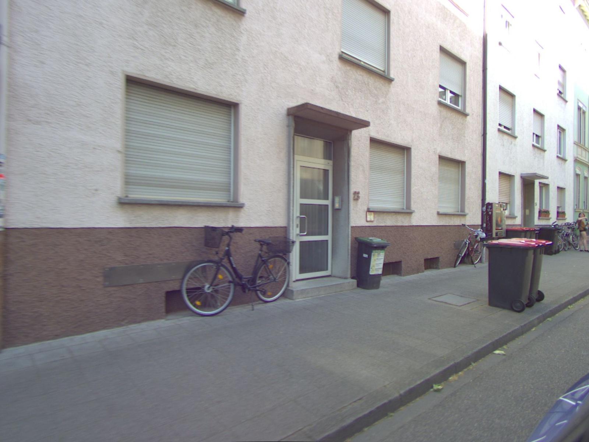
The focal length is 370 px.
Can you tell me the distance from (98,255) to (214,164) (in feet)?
6.39

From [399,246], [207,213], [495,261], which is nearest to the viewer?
[207,213]

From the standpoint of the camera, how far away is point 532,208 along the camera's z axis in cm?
1473

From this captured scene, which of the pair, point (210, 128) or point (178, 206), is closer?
point (178, 206)

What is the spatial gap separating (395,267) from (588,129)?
20.1 meters

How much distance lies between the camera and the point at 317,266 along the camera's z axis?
7402 millimetres

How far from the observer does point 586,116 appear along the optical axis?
21077mm

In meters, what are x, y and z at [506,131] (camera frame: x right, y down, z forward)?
(7.09, -2.89, 12.56)

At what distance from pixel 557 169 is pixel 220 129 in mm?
17291

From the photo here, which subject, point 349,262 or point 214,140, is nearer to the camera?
point 214,140

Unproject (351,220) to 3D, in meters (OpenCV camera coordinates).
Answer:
(1.08, -0.02, 6.98)

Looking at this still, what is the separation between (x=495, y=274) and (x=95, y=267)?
586 centimetres

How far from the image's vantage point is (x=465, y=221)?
1043cm

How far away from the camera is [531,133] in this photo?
46.8 feet

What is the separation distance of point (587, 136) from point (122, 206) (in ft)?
83.9

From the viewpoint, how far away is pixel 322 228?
7.35m

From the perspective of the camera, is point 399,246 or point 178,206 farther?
point 399,246

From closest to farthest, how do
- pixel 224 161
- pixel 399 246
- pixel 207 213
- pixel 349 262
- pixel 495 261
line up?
1. pixel 207 213
2. pixel 224 161
3. pixel 495 261
4. pixel 349 262
5. pixel 399 246

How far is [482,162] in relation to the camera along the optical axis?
440 inches

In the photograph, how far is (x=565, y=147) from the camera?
18.3 metres

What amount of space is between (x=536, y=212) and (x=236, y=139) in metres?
14.0

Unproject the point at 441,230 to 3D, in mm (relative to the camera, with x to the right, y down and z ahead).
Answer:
(3762, 223, 9543)

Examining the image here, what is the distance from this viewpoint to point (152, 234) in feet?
14.6
